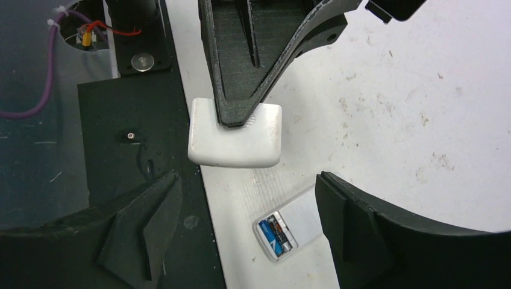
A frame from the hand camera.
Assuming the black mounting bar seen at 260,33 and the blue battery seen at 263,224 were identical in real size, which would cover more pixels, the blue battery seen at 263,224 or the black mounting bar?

the black mounting bar

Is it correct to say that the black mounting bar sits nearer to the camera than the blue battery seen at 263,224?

yes

